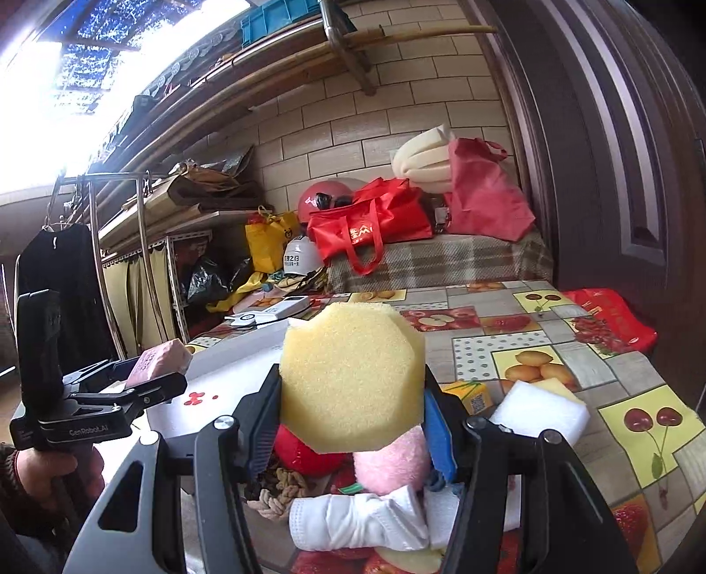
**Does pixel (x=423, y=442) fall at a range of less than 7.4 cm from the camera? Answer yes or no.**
no

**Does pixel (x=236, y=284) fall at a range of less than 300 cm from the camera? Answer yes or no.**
yes

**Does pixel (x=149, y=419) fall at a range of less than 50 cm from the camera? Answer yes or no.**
yes

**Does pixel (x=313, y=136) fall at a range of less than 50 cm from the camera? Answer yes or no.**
no

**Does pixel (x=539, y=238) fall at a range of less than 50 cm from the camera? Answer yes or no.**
no

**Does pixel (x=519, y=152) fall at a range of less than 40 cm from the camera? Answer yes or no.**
no

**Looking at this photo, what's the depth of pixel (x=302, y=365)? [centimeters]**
about 10.6 cm

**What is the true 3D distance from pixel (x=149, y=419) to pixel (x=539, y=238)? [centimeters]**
about 95.3 cm

